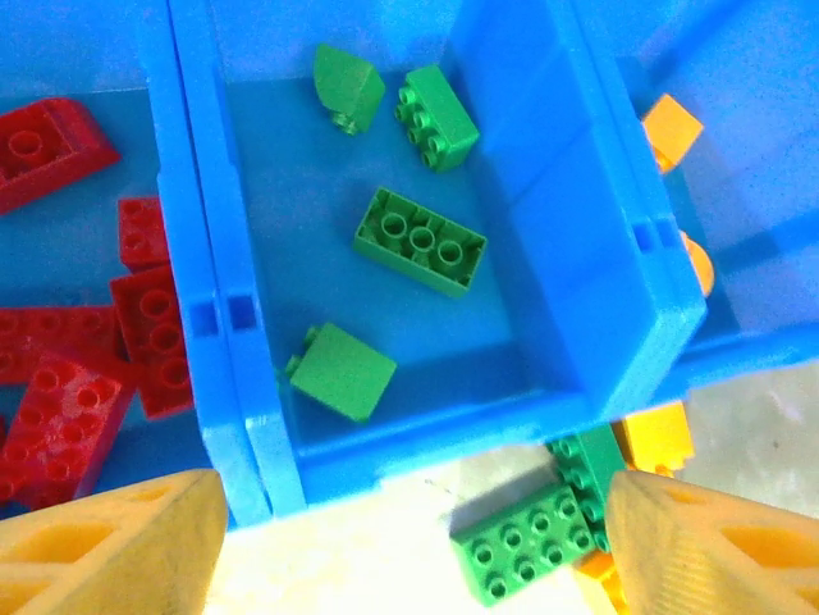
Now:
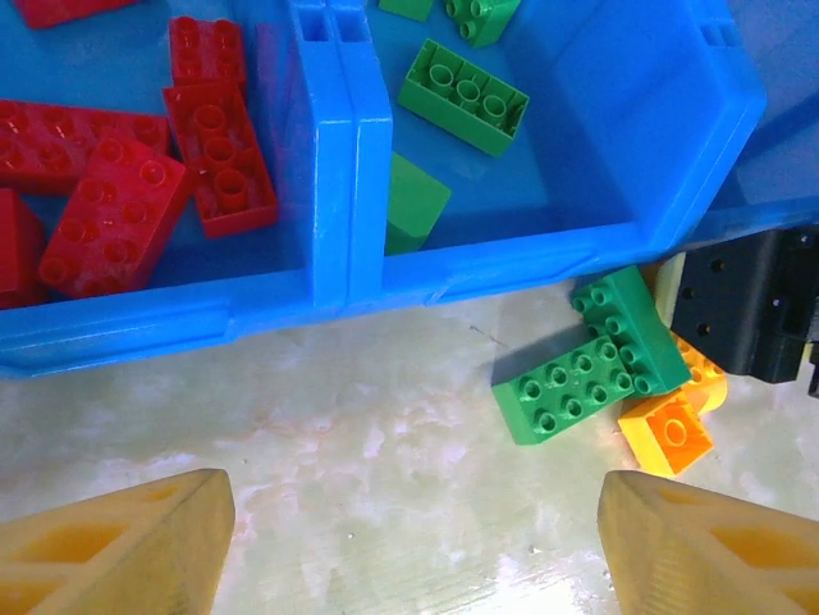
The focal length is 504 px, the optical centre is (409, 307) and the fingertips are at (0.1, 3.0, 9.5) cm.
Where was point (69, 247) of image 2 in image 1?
[17, 465]
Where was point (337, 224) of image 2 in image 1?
[246, 482]
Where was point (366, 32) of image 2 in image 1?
[259, 314]
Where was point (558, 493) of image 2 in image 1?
out of view
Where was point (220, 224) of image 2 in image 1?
[163, 416]
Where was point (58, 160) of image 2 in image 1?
[7, 370]
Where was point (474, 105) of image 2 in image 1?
[428, 254]
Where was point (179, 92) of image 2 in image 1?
[125, 283]
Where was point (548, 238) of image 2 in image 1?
[492, 410]
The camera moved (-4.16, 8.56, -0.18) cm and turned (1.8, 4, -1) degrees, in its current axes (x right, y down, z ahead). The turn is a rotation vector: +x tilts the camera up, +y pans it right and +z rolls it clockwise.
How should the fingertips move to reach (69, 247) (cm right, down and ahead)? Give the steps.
Same point in image 1: (17, 465)
Lens distortion: small
With the camera's turn undone = (17, 465) rotated by (-1.8, -4, 1) degrees = (-51, 485)
Disparity in y = 485 - 247 = 238 px
Pixels from centre = 485 - 307 = 178 px
Depth = (focal length * move down - pixels from centre * move ahead) / disparity = (504 * 8.56 - 178 * (-0.18)) / 238 = (4314.24 - (-32.04)) / 238 = 4346.28 / 238 = 18.3 cm
Right of the camera = (x - centre x) * depth / focal length = (69 - 409) * 18.3 / 504 = -12.3 cm
Down from the camera = (y - centre y) * depth / focal length = (247 - 307) * 18.3 / 504 = -2.2 cm
From the fingertips = (right, down, depth) - fingertips = (-12.3, -2.2, 18.3) - (0.1, 3.0, 9.5) = (-12.4, -5.2, 8.8) cm
Would closing now pinch that exact spot? no
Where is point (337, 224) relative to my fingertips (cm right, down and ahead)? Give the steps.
Same point in image 1: (246, 482)
Lens distortion: small
With the camera's turn undone = (246, 482) rotated by (-1.8, -4, 1) degrees = (201, 501)
Disparity in y = 501 - 224 = 277 px
Pixels from centre = 501 - 307 = 194 px
Depth = (focal length * move down - pixels from centre * move ahead) / disparity = (504 * 8.56 - 194 * (-0.18)) / 277 = (4314.24 - (-34.92)) / 277 = 4349.16 / 277 = 15.7 cm
Right of the camera = (x - centre x) * depth / focal length = (337 - 409) * 15.7 / 504 = -2.2 cm
Down from the camera = (y - centre y) * depth / focal length = (224 - 307) * 15.7 / 504 = -2.6 cm
From the fingertips = (right, down, depth) - fingertips = (-2.2, -2.6, 15.7) - (0.1, 3.0, 9.5) = (-2.3, -5.6, 6.2) cm
Would closing now pinch that exact spot? no
